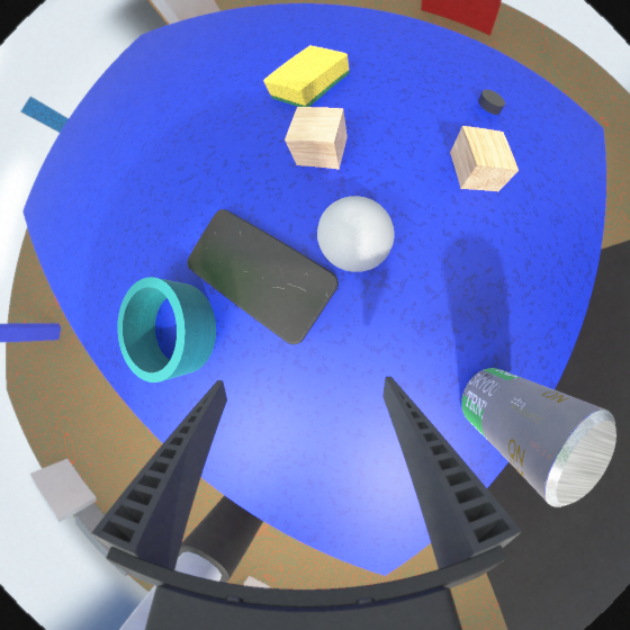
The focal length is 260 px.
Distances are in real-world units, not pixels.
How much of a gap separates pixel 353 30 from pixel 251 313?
0.440 metres

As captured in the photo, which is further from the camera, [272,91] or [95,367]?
[95,367]

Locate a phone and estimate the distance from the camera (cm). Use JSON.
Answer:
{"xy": [262, 276], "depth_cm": 21.6}

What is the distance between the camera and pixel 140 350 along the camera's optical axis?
216mm

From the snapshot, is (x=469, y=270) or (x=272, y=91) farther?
(x=272, y=91)

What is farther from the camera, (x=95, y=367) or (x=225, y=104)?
(x=95, y=367)

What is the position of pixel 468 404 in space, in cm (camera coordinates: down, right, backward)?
(7.1, 12.2, -17.1)

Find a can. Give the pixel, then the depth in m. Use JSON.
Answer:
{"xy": [542, 433], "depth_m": 0.079}

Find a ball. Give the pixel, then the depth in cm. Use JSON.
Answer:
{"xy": [356, 234], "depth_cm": 15.5}

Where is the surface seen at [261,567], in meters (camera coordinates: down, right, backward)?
(1.714, -0.363, -1.120)

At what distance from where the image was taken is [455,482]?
0.243 feet

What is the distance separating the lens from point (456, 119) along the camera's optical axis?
191 millimetres

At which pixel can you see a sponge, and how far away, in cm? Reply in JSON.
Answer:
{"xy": [307, 75], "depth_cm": 18.7}

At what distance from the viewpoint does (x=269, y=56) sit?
23.4 cm

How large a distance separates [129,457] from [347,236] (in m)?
2.068

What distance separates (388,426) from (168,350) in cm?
23.2

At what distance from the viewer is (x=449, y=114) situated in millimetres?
193

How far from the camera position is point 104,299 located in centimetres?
26.8

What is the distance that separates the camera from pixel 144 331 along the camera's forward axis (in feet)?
0.756

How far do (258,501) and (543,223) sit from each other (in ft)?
1.364

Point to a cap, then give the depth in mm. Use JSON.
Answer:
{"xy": [491, 101], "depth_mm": 168}

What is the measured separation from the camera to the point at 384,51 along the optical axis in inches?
8.07

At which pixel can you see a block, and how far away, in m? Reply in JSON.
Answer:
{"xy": [317, 136], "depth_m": 0.175}
